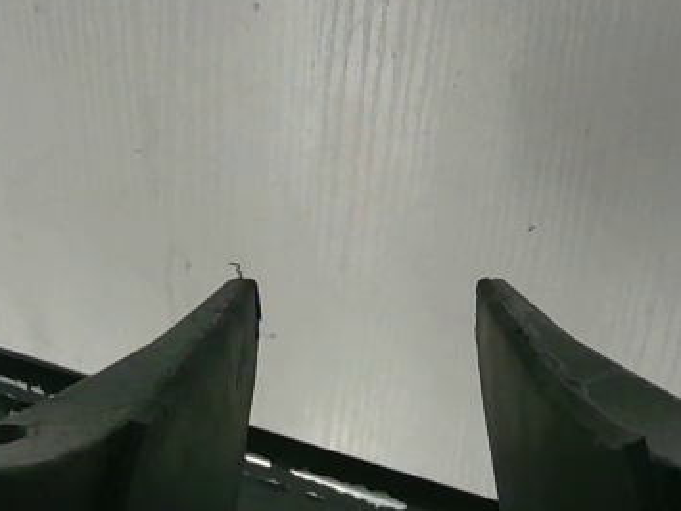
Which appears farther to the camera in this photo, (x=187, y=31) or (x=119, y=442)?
(x=187, y=31)

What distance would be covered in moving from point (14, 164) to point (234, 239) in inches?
3.81

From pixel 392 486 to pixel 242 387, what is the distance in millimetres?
172

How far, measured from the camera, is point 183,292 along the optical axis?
0.936 ft

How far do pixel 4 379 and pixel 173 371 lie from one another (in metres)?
0.28

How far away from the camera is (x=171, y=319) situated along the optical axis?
293 mm

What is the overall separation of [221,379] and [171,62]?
0.533ft

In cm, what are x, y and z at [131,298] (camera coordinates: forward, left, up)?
(29.7, 8.1, -1.6)

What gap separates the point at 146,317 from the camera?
298 millimetres

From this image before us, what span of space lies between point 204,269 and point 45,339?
0.10 meters

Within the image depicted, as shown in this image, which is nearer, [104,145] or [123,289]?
[104,145]

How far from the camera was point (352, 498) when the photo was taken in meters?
0.29

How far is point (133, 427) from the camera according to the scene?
8.0cm

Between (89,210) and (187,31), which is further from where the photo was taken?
(89,210)

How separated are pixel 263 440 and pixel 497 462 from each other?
0.19 meters

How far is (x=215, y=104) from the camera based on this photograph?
24.7 cm

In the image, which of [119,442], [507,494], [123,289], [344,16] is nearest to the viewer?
[119,442]

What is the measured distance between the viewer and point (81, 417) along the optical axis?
0.274ft

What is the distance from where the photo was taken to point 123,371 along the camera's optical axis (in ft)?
0.33

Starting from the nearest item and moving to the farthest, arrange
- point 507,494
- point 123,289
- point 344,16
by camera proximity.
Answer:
point 507,494, point 344,16, point 123,289

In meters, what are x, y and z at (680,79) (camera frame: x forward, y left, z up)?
(0.191, -0.090, 0.046)

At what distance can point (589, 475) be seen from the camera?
7.3 cm

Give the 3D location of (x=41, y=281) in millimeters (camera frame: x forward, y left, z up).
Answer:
(312, 122, -10)
